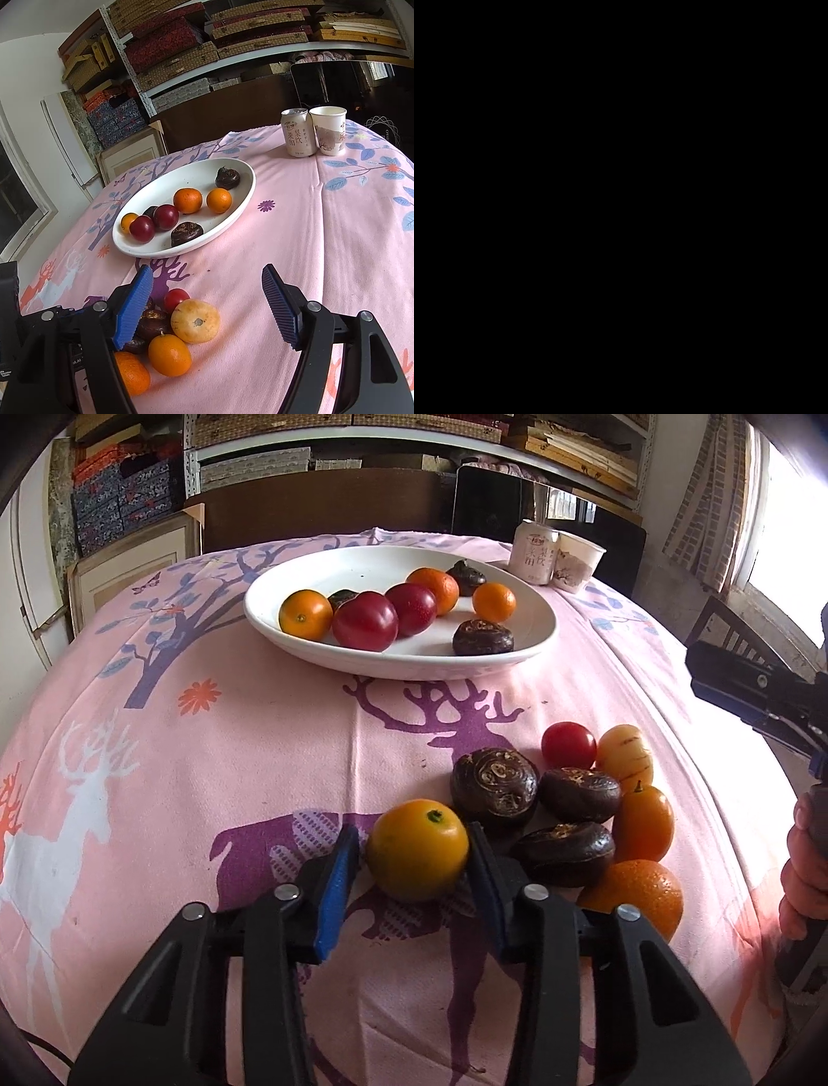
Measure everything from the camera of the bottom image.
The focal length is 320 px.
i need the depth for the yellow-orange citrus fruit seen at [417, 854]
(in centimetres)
Approx. 9.9 centimetres
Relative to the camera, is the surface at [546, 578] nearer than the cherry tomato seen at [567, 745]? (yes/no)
No
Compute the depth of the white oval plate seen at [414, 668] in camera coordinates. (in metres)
Approx. 0.159 metres
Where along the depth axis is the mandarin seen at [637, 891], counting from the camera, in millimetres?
Approx. 80 millimetres
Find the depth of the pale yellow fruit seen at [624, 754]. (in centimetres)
Approx. 13.3 centimetres
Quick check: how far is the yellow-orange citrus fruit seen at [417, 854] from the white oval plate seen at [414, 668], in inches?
Approx. 3.8 inches
